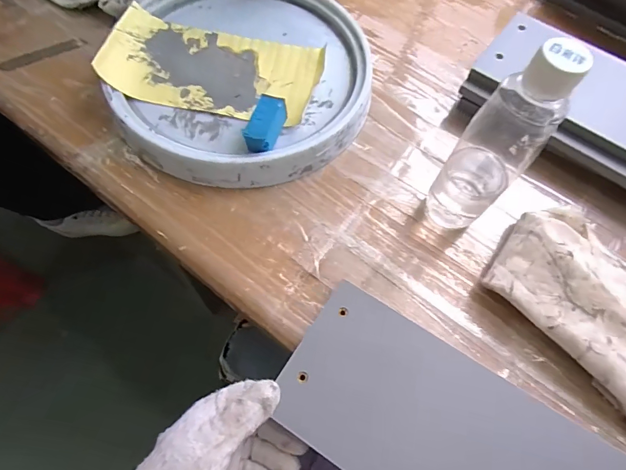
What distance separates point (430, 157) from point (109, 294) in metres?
1.02

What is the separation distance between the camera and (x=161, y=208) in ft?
1.26

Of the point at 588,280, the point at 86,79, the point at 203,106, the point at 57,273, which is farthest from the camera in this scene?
the point at 57,273

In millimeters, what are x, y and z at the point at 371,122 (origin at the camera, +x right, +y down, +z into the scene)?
(68, -131, 450)

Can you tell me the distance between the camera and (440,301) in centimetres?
36.1

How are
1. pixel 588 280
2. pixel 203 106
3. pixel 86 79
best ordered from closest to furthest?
1. pixel 588 280
2. pixel 203 106
3. pixel 86 79

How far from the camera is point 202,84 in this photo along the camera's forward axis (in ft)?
1.40

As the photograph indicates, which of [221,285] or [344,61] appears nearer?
[221,285]

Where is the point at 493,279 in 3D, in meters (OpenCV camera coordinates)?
(0.163, 0.040, 0.349)

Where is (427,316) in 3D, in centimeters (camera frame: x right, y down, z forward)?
(10.4, 7.5, 35.4)

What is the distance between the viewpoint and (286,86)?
1.429 ft

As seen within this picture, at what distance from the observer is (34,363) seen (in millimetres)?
1022

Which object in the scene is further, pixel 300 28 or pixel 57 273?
pixel 57 273

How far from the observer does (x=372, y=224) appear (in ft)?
1.28

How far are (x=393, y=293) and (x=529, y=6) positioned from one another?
0.51 meters

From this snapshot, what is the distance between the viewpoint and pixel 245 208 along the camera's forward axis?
0.39 meters

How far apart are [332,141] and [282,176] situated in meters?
0.06

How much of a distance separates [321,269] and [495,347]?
6.71 inches

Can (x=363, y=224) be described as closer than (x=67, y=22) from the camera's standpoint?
Yes

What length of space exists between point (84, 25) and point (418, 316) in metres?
0.53

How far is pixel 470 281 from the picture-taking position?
0.37 meters

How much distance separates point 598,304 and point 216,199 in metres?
0.36

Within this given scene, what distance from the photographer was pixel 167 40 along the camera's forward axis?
0.45 metres
